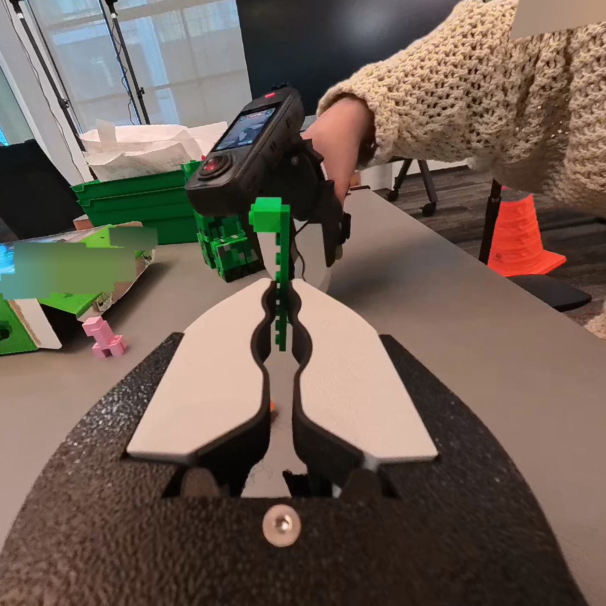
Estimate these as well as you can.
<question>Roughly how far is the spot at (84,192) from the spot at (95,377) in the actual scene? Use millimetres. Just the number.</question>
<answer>458</answer>
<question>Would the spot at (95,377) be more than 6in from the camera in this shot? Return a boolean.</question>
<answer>true</answer>
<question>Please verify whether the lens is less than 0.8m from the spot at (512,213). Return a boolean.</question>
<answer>false</answer>
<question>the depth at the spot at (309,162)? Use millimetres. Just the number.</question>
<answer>238</answer>
